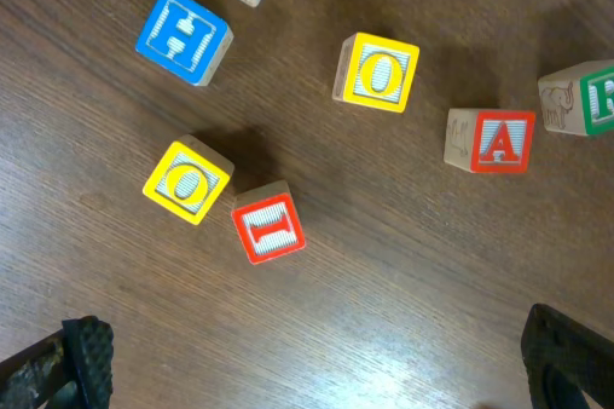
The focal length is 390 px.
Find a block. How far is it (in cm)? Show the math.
Pixel: (378, 59)
Edge pixels: (368, 106), (383, 38)
Apparent size = √((383 − 368)² + (106 − 38)²) = 70 px
Actual size ≈ 3.0 cm
Depth = focal length × actual size ÷ apparent size = 390 × 3.0 ÷ 70 = 16.7 cm
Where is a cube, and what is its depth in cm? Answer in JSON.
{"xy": [590, 93], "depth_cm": 18.7}
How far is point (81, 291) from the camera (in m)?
0.22
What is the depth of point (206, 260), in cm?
22.4
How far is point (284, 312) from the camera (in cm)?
23.7
